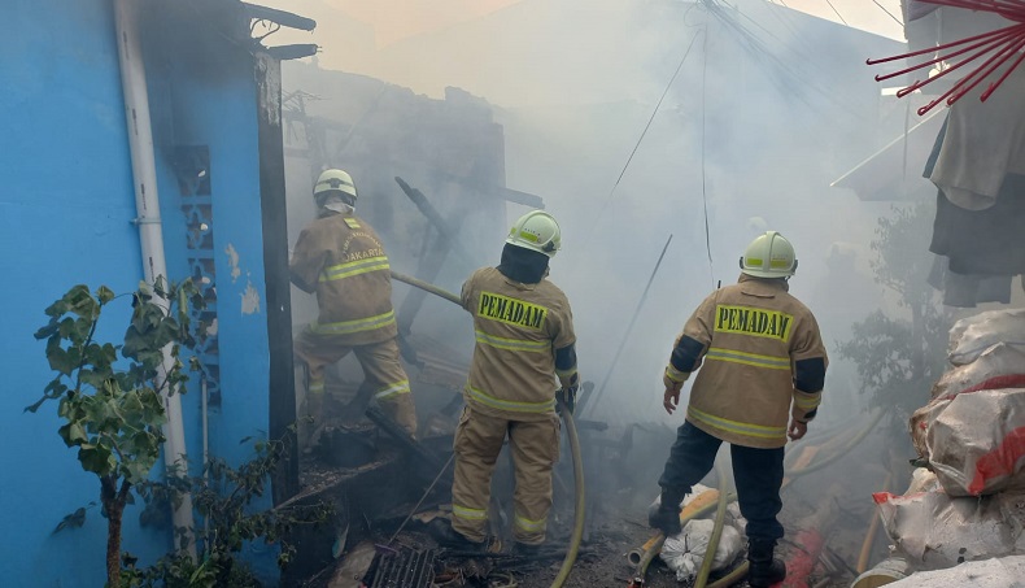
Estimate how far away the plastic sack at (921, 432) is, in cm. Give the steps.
Edges: (946, 398), (921, 458)
Real size ≈ 31.2 cm
Size in pixels = √((946 - 921)² + (458 - 398)²) = 65 px
Focal length ≈ 670 px
Distance = focal length · real size / size in pixels = 670 · 31.2 / 65 = 321.6 cm
